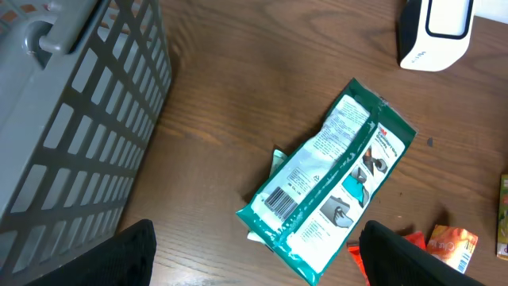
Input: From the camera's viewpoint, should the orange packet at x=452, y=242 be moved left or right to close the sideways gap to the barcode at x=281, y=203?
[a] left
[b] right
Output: [a] left
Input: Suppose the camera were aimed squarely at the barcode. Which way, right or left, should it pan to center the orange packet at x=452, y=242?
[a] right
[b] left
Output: [a] right
